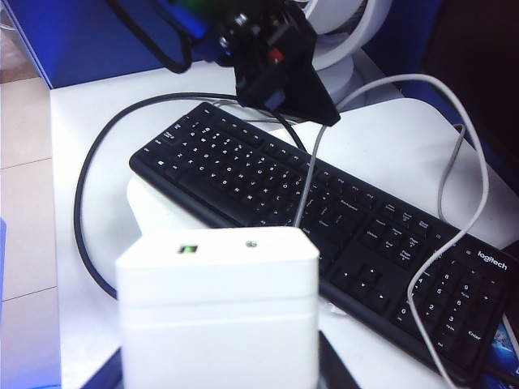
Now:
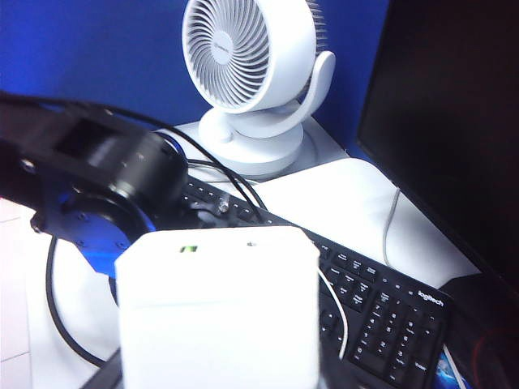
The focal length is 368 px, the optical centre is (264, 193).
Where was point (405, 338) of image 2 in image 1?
[459, 302]
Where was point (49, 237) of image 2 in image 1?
[79, 171]
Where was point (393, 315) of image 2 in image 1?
[446, 276]
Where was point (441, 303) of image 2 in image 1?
[504, 266]
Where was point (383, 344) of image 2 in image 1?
[431, 307]
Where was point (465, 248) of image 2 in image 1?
out of view
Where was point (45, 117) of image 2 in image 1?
moved
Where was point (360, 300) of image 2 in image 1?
[408, 256]
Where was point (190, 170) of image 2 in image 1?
[224, 108]
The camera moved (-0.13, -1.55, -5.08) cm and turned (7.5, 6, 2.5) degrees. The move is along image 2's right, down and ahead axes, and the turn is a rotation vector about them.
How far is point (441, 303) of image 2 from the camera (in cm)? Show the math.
In image 1: (504, 266)
Lens distortion: small
Corrected for the turn = (504, 266) rotated by (-7.5, -6, -2.5) degrees = (463, 302)
Disparity in x = 463 - 441 = 22 px
Pixels from centre = 463 - 264 = 199 px
Depth = (focal length * move right - pixels from centre * move ahead) / disparity = (368 * (-0.13) - 199 * (-5.08)) / 22 = (-47.84 - (-1010.92)) / 22 = 963.08 / 22 = 43.8 cm
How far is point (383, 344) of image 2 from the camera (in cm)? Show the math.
In image 1: (431, 307)
Lens distortion: small
Corrected for the turn = (431, 307) rotated by (-7.5, -6, -2.5) degrees = (399, 349)
Disparity in x = 399 - 383 = 16 px
Pixels from centre = 399 - 264 = 135 px
Depth = (focal length * move right - pixels from centre * move ahead) / disparity = (368 * (-0.13) - 135 * (-5.08)) / 16 = (-47.84 - (-685.8)) / 16 = 637.96 / 16 = 39.9 cm
